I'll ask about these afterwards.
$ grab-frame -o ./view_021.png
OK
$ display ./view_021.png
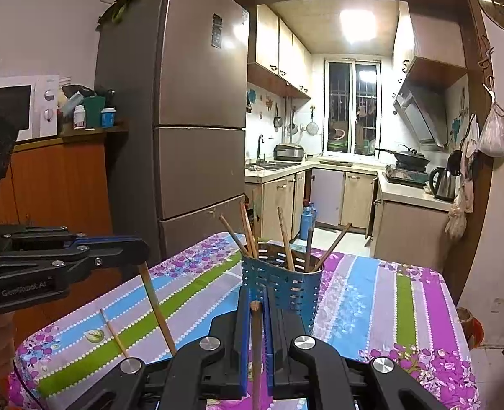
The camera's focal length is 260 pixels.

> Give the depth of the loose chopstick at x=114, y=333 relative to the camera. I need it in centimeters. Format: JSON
{"answer_cm": 39}
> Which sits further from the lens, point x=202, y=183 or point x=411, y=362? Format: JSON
{"answer": "point x=202, y=183"}
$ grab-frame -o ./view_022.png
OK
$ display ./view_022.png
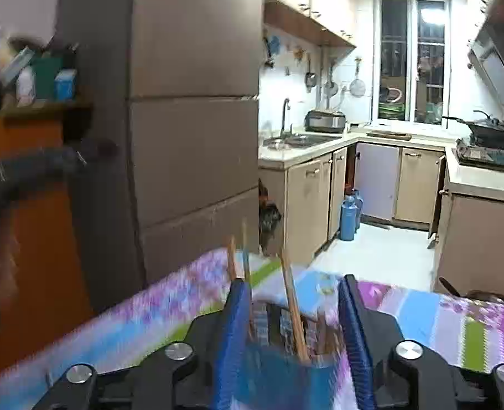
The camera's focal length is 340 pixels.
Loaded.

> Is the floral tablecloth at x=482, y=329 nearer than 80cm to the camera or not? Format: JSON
{"answer": true}
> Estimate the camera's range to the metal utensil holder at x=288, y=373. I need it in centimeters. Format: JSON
{"answer_cm": 33}
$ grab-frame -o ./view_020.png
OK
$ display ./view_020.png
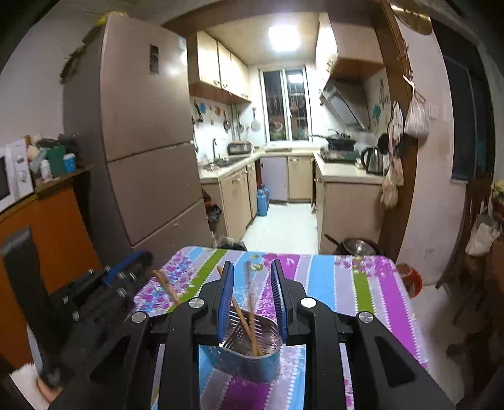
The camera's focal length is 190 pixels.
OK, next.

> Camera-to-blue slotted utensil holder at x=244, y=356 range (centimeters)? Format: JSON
{"answer_cm": 21}
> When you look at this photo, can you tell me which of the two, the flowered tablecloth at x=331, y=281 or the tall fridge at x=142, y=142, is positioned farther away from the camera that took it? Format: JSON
{"answer": "tall fridge"}
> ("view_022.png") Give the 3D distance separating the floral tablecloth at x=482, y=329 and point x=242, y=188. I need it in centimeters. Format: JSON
{"answer_cm": 93}
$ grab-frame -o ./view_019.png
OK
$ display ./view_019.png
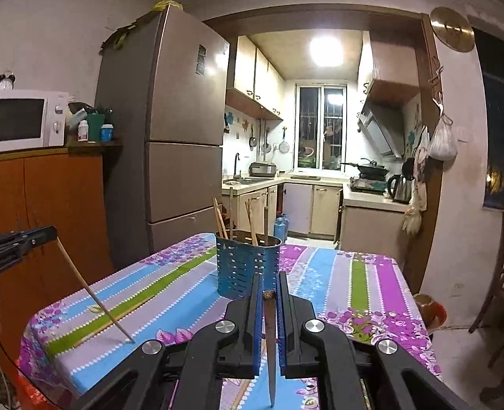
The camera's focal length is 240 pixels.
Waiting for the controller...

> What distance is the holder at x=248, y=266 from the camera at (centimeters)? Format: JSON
{"answer_cm": 47}
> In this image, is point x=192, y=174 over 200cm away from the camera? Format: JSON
{"answer": false}
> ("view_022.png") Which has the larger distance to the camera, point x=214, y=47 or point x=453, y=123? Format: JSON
{"answer": "point x=453, y=123"}
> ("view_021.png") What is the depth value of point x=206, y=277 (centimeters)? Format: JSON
{"answer_cm": 62}
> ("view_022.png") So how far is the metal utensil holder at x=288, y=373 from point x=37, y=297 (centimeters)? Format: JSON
{"answer_cm": 89}
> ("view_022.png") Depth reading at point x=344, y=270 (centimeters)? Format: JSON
{"answer_cm": 221}
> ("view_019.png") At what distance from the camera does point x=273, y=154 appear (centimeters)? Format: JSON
{"answer_cm": 361}
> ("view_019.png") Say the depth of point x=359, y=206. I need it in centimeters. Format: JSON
{"answer_cm": 154}
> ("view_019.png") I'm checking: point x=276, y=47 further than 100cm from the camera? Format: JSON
{"answer": true}
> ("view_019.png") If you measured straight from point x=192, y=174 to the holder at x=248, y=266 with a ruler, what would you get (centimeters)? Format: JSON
{"answer_cm": 83}
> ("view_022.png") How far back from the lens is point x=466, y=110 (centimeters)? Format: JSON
{"answer_cm": 266}
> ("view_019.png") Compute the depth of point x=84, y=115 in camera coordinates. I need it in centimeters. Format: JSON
{"answer_cm": 80}
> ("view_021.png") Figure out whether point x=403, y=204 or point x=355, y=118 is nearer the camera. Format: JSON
{"answer": "point x=403, y=204"}
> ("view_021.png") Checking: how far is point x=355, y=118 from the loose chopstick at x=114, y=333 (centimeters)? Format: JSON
{"answer_cm": 359}
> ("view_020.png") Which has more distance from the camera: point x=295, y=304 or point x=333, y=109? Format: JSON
{"answer": "point x=333, y=109"}
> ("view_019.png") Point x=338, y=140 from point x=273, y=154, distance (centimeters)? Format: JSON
{"answer_cm": 104}
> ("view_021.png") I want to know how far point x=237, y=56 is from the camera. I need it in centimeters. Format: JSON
{"answer_cm": 115}
